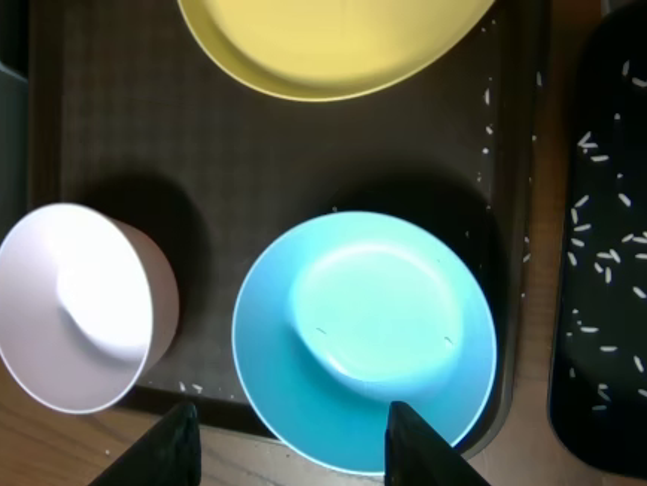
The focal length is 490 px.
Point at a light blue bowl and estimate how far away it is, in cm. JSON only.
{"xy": [361, 330], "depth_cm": 26.1}
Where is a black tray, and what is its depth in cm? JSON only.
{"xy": [212, 163], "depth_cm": 28.8}
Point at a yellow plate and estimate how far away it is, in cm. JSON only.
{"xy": [309, 49], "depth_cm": 26.2}
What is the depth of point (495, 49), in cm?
23.3
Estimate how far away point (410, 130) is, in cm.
24.8
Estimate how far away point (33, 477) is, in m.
0.355
